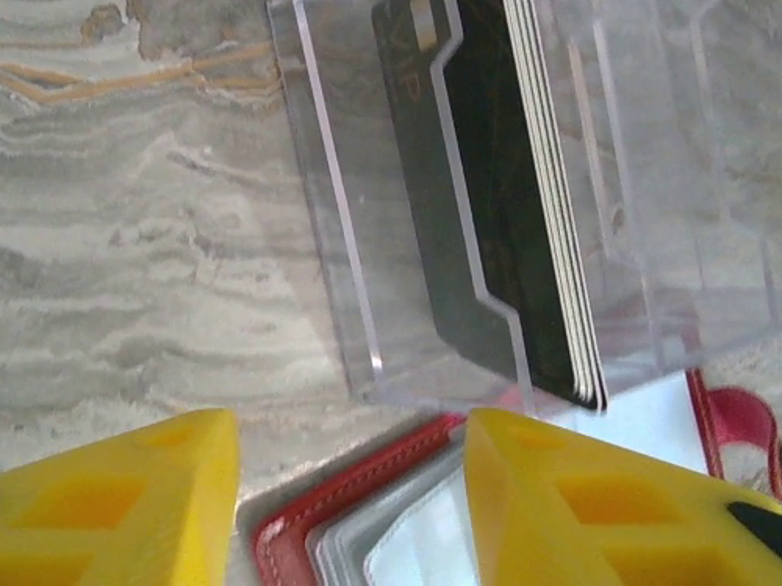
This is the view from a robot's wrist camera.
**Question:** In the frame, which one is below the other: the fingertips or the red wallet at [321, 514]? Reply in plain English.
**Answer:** In the frame, the red wallet at [321, 514] is below the fingertips.

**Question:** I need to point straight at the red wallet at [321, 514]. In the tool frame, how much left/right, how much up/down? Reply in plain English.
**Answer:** The gripper should go 0.7 cm left and 6.1 cm down.

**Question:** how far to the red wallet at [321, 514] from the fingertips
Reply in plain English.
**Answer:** It measures 7.1 cm.

